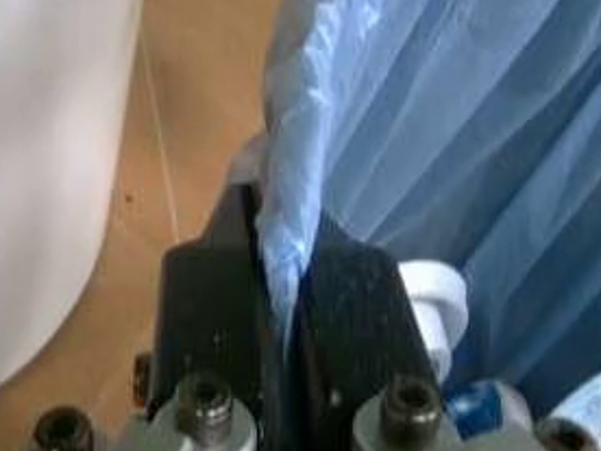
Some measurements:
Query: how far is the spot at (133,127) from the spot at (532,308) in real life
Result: About 408mm, straight-line.
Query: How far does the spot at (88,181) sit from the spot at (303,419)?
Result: It comes to 341mm.
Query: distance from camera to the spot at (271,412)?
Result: Around 96mm.
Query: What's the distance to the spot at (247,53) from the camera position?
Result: 684mm from the camera.
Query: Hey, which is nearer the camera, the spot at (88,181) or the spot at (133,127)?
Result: The spot at (88,181) is in front.
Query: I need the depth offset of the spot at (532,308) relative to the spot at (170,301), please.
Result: My estimate is 166mm.
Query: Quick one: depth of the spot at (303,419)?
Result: 102mm.
